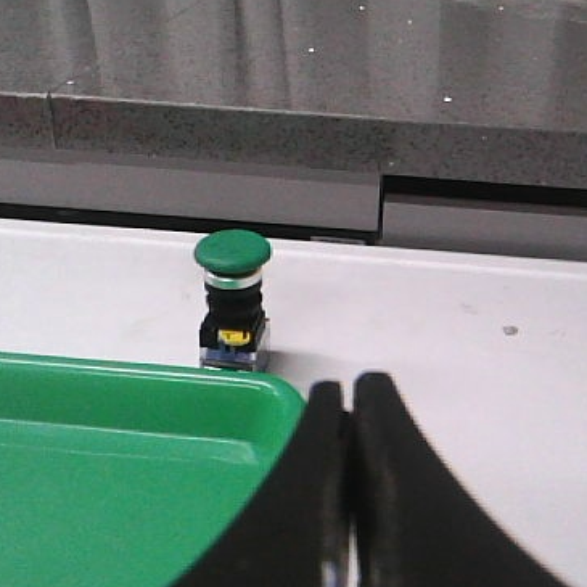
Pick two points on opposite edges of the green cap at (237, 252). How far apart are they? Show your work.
Real span ≈ 3.7 cm
Edges: (195, 252), (270, 252)
Span in the image = 270 − 195 = 75 px
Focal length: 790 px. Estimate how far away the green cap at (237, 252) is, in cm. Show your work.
Distance = focal length × real span / span in the image = 790 × 3.7 / 75 = 39.0 cm
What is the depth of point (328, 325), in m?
0.47
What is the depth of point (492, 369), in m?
0.44
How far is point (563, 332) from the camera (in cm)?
47.0
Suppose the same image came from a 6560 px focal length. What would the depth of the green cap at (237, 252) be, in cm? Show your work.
Distance = focal length × real span / span in the image = 6560 × 3.7 / 75 = 323.6 cm
